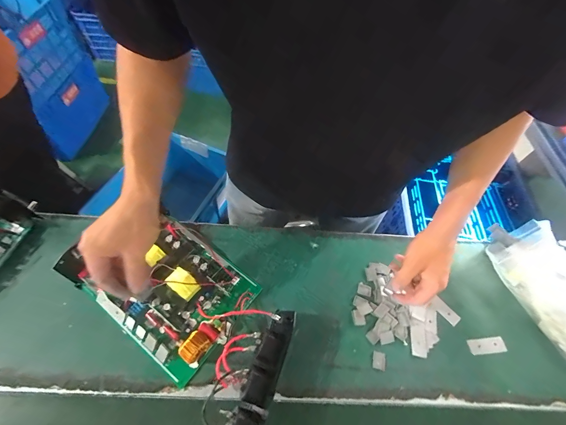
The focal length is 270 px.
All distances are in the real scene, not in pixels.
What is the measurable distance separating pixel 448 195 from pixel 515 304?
11.08 inches

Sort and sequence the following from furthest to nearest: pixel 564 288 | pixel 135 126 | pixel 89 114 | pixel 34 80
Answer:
pixel 89 114
pixel 34 80
pixel 564 288
pixel 135 126

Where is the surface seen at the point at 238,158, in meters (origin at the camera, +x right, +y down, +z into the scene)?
(-0.089, -0.109, 0.537)

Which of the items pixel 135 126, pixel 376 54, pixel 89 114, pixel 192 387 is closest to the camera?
pixel 135 126

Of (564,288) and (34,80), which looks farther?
(34,80)

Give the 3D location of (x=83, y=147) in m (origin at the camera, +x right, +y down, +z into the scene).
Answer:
(-1.210, -0.396, 1.626)

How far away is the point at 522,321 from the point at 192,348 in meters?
0.56

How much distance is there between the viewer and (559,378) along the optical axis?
42.9 centimetres

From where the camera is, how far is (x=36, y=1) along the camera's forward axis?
1229mm

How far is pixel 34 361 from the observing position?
0.39m

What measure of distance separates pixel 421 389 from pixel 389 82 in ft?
1.61

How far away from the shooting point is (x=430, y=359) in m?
0.44

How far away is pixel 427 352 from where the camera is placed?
43.6 centimetres

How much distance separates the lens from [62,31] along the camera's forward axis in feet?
4.54

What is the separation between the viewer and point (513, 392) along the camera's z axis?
0.42m

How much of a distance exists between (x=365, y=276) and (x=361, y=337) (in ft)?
0.36

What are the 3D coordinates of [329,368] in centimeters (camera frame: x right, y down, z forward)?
(7.1, 23.9, 41.1)

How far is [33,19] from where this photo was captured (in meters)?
1.19

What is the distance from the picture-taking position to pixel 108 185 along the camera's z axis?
111.2 cm

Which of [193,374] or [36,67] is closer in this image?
[193,374]

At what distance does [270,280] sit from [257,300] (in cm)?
4.4

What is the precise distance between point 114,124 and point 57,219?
62.78 inches
